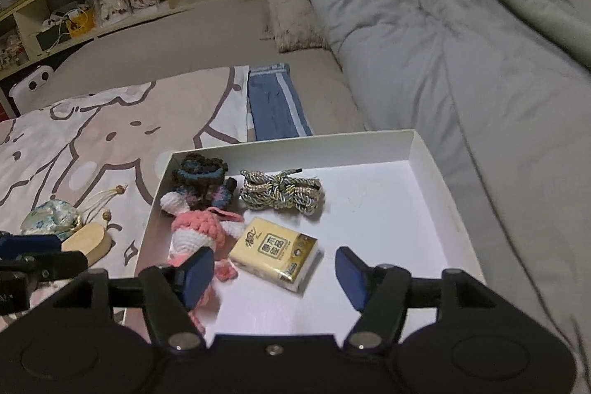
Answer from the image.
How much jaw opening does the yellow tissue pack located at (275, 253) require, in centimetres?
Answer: 6 centimetres
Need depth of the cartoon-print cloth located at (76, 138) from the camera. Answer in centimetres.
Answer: 52 centimetres
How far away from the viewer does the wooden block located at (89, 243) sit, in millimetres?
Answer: 333 millimetres
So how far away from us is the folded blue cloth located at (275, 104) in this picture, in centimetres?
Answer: 51 centimetres
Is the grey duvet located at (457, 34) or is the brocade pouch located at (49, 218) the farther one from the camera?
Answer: The grey duvet
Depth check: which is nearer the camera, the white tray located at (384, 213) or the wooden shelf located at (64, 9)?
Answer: The white tray
